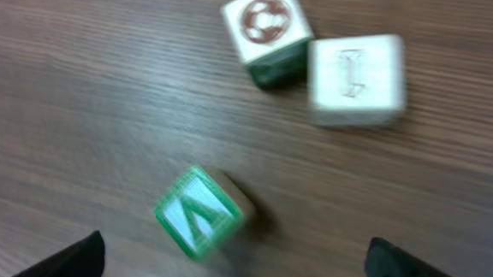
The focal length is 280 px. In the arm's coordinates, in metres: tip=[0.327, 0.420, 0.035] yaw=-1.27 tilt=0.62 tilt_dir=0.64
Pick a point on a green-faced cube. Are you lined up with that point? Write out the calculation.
Green-faced cube: at (199, 209)
Where the gripper would land if lowered vertically: (256, 232)
Gap right in the picture ~ -0.019 m
Gap up in the picture ~ 0.013 m
Picture right, in the arm's axes = (cos(yaw), sin(yaw)) = (cos(-1.27), sin(-1.27)) = (0.296, -0.955)
Picture up, in the arm's axes = (-sin(yaw), cos(yaw)) = (0.955, 0.296)
Move = gap right * picture right + gap up * picture up = -0.019 * (0.296, -0.955) + 0.013 * (0.955, 0.296) = (0.007, 0.022) m
Target = tip + move = (0.327, 0.420) + (0.007, 0.022) = (0.334, 0.442) m
Distance to move = sqrt(0.007**2 + 0.022**2) = 0.023 m
Lined up (within 0.02 m)? 0.023 >= 0.02, so no
